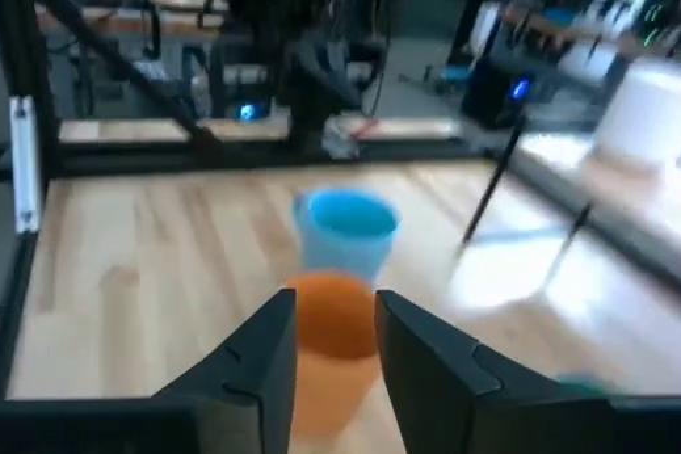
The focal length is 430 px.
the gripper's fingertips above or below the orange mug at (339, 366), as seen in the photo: above
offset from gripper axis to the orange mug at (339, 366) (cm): right: 0.9 and down: 10.4
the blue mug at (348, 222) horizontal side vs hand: right
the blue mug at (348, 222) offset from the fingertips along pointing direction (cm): 31.3
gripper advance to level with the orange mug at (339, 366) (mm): 112
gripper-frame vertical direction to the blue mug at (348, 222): down
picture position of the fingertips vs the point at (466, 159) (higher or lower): lower
